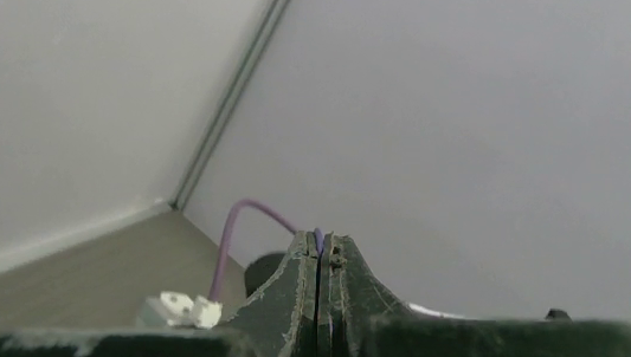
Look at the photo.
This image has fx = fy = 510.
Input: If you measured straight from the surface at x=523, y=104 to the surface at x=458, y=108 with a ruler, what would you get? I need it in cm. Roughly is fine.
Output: 11 cm.
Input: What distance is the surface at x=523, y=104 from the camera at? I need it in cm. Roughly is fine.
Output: 83 cm.
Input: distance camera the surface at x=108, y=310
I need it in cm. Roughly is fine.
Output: 84 cm.
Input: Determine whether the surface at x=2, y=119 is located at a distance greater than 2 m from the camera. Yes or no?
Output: No.
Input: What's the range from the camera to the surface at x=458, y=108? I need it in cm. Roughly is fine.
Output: 88 cm.
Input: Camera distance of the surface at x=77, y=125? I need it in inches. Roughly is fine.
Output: 31 in.
